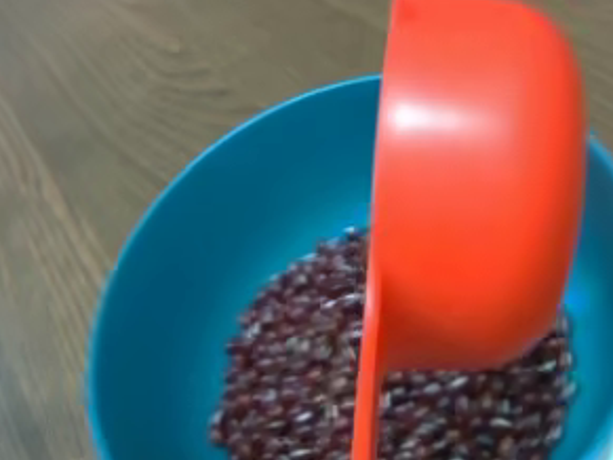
Distance (the spot at <401, 387>, the bowl at pixel <167, 351>): 3.3 inches.
nearest pick (the spot at <224, 34>, the bowl at pixel <167, 351>): The bowl at pixel <167, 351>.
less depth (the spot at <527, 342> vs the spot at <163, 361>): The spot at <527, 342>.
the spot at <401, 387> depth (from camera): 8.7 inches.
depth reading for the spot at <135, 250>: 9.4 inches.
the spot at <30, 5> or the spot at <426, 195> farther away: The spot at <30, 5>.
